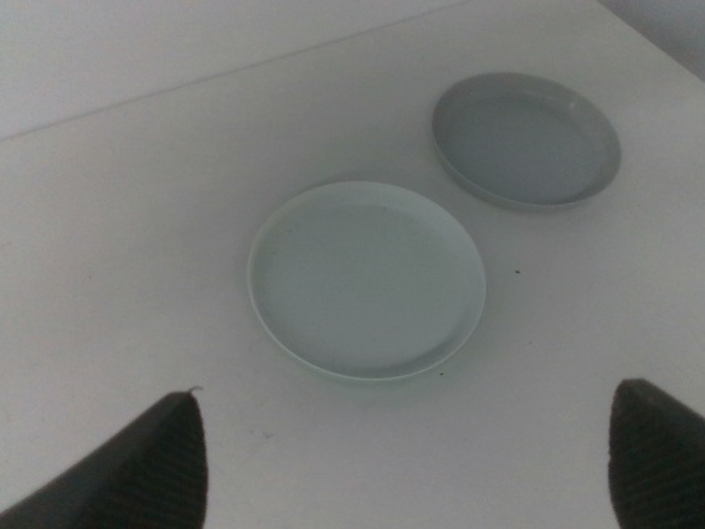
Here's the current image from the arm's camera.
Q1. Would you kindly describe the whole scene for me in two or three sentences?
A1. Two round, shallow dishes sit on a plain, pale surface, a pale mint green one near the middle and a grey one towards the upper right. Both look empty, and a few small dark specks are scattered on the surface. Dark, blurry gripper fingers reach in at the lower left and lower right.

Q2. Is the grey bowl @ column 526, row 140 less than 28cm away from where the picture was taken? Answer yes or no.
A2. no

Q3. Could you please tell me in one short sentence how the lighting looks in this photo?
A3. The lighting is rather dim and flat, giving the photo a greyish, hazy look.

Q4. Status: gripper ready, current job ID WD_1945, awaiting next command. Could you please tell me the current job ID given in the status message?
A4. WD_1945

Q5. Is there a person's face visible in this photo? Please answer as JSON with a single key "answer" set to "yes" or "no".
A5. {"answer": "no"}

